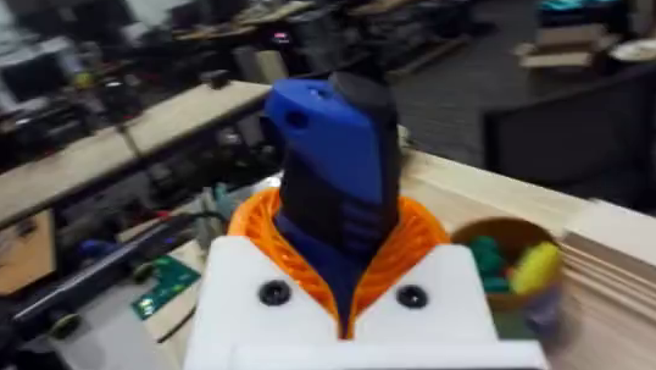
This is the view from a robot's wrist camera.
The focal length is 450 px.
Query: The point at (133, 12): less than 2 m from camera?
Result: No.
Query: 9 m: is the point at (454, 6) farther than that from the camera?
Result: No.
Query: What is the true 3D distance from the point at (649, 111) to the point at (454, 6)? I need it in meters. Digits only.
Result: 3.71
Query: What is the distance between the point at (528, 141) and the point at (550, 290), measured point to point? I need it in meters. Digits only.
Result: 0.78
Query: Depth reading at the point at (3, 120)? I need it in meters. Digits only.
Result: 3.52
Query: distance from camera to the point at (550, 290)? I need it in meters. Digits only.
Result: 0.47
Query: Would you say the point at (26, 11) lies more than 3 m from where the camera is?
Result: Yes.
